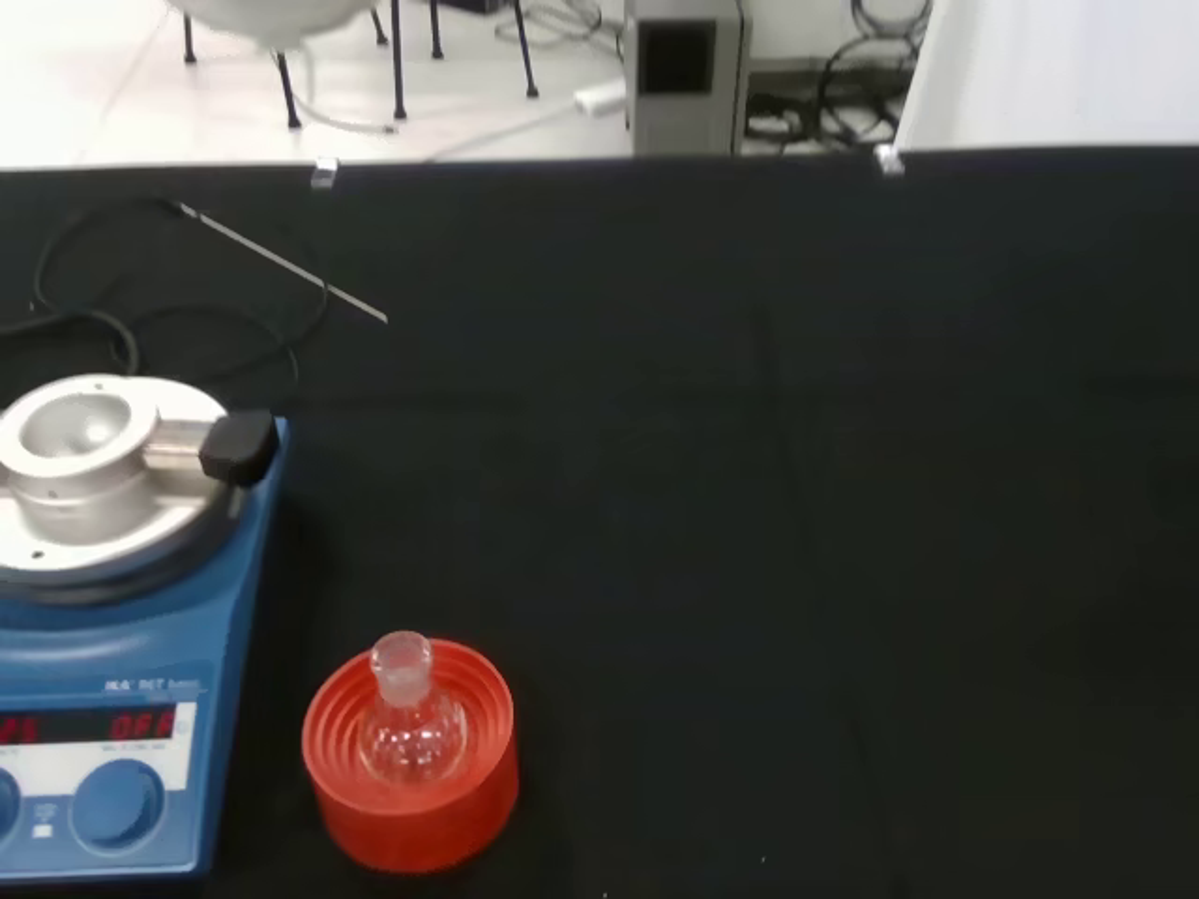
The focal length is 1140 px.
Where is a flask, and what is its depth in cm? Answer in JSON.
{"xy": [411, 718], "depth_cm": 50.6}
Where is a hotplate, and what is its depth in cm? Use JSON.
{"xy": [92, 787], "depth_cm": 49.4}
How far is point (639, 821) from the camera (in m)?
0.53
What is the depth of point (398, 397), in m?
0.76
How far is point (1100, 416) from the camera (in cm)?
75.2
